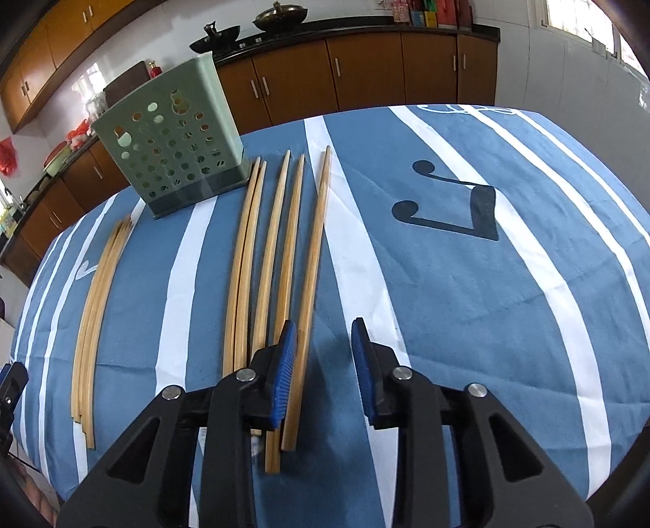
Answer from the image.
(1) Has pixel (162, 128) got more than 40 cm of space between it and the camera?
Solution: No.
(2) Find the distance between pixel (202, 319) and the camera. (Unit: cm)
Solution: 15.1 cm.
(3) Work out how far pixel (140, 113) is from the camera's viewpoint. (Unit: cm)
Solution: 14.6 cm.
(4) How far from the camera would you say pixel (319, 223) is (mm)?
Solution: 179 mm.
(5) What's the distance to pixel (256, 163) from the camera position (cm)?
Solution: 25.0 cm.
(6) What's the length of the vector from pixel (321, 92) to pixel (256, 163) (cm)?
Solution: 116.7 cm.
